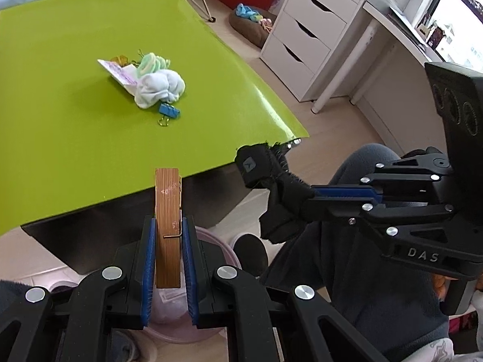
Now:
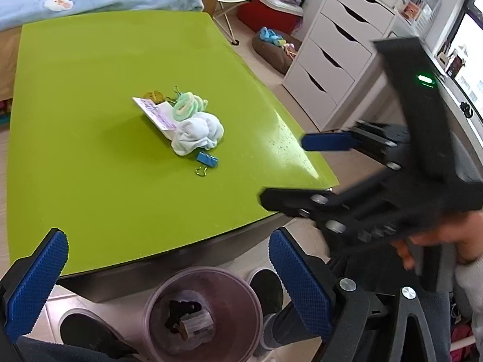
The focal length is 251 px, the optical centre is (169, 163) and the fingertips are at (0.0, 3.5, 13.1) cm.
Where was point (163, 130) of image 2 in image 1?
[126, 86]
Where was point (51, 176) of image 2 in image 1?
[24, 137]
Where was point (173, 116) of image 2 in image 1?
[137, 75]
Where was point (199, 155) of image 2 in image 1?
[160, 107]
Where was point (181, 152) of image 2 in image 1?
[143, 105]
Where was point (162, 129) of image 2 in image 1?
[125, 85]
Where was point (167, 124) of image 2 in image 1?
[130, 81]
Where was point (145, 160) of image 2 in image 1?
[111, 116]
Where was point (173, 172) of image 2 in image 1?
[137, 125]
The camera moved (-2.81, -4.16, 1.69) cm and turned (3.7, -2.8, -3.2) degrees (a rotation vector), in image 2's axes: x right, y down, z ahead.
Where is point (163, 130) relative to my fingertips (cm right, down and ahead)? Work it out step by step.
Same point in image 1: (126, 86)
Lens distortion: too large to triangulate
Estimated depth ≈ 28.7 cm
Right of the camera ≈ -0.6 cm
Down from the camera ≈ -3.9 cm
From the fingertips = (right, down, depth) - fingertips = (-0.6, -3.9, 28.7) - (0.0, 3.5, 13.1) = (-0.6, -7.4, 15.6) cm
If I closed now, would that point be between the fingertips? no
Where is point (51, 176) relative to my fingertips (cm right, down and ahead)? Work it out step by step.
Same point in image 1: (24, 137)
Lens distortion: too large to triangulate
Estimated depth ≈ 26.8 cm
Right of the camera ≈ -13.6 cm
Down from the camera ≈ 1.5 cm
From the fingertips = (right, down, depth) - fingertips = (-13.6, 1.5, 26.8) - (0.0, 3.5, 13.1) = (-13.6, -2.0, 13.7) cm
If I closed now, would that point be between the fingertips? no
